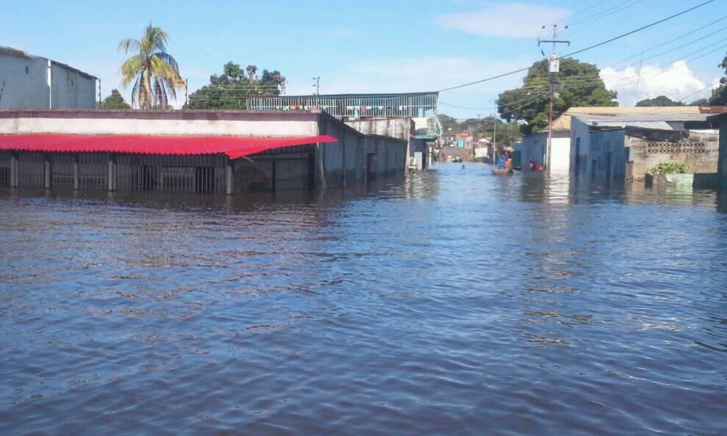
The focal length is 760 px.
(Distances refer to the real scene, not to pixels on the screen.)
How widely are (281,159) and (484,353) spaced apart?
24.3m

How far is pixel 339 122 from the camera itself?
119 ft

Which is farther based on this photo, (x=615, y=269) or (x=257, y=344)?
(x=615, y=269)

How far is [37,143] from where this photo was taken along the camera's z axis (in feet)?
105

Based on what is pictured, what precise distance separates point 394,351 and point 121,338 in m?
2.94

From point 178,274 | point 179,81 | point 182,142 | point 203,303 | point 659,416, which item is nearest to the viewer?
point 659,416

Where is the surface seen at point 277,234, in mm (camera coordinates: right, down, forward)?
(-1999, 389, 17561)

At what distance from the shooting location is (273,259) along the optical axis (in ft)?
45.5

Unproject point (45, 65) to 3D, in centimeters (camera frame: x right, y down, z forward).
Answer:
(-2019, -970, 4821)

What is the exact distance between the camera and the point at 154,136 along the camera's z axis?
109 ft

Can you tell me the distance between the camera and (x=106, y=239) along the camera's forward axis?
16105 millimetres

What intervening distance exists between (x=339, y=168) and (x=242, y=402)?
32.4 metres

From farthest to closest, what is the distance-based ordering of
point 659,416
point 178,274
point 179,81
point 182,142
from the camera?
point 179,81 > point 182,142 > point 178,274 > point 659,416

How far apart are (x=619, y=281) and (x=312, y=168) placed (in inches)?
883

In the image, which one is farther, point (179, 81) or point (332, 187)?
point (179, 81)

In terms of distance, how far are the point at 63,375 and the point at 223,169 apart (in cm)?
2321

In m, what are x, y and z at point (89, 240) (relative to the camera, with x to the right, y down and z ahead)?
(-5.72, 0.47, 15.91)

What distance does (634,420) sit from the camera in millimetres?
5935

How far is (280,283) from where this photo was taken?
11.4 metres

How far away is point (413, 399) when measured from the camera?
20.9 ft

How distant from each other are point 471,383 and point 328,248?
349 inches

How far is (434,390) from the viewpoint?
6.57 metres

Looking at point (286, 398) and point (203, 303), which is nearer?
point (286, 398)
